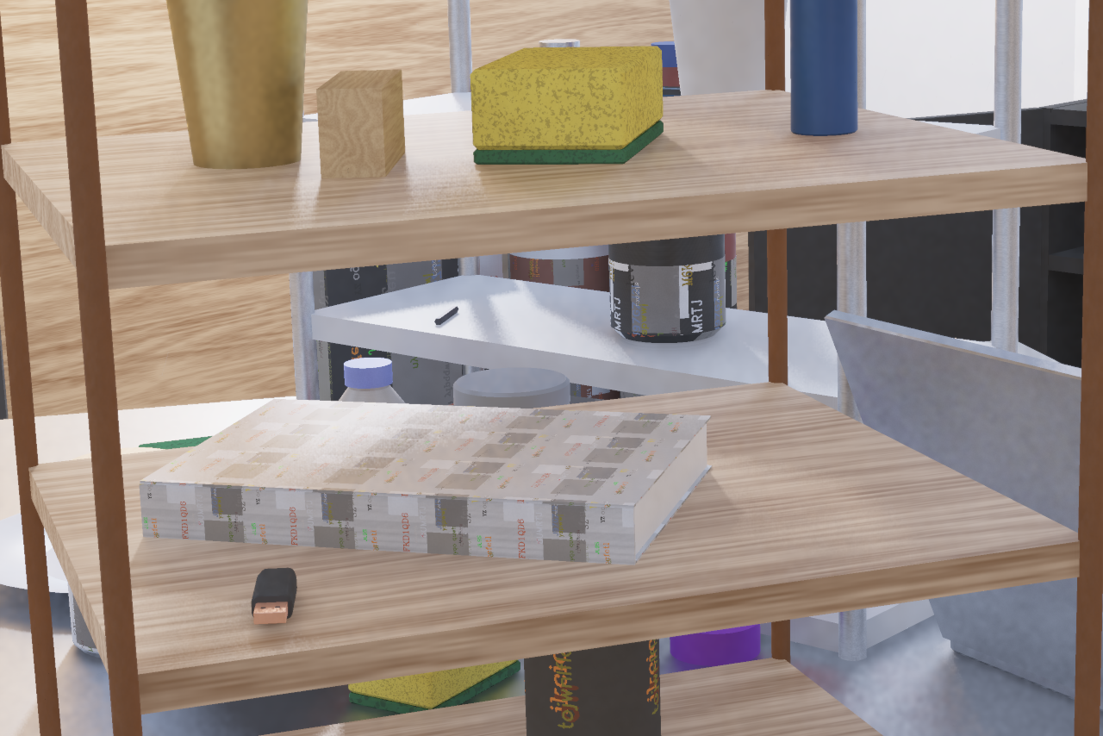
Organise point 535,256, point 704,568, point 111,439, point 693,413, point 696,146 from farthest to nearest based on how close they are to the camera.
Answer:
1. point 535,256
2. point 693,413
3. point 696,146
4. point 704,568
5. point 111,439

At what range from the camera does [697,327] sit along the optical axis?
142.9 centimetres

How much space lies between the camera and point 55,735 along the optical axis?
1.142 metres

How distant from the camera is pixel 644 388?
4.513 feet

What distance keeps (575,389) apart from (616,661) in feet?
2.101

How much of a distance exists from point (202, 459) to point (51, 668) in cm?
18.3

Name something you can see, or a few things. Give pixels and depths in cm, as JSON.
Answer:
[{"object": "sponge", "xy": [567, 105], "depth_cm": 94.5}, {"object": "plug", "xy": [274, 595], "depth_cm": 87.8}]

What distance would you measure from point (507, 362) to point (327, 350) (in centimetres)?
27.8

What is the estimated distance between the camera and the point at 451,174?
0.934m

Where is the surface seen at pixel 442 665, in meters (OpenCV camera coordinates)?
(-0.041, 0.112, 0.865)

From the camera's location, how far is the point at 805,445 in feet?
3.627

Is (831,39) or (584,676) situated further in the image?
(584,676)

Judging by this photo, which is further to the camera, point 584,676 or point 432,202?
point 584,676

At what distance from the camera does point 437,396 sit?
174.2cm

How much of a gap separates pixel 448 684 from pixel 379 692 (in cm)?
3.8

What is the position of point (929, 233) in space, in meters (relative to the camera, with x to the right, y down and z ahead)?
(0.413, -0.147, 2.526)

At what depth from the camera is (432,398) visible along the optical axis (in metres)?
1.740

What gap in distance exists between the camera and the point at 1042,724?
3.949 ft
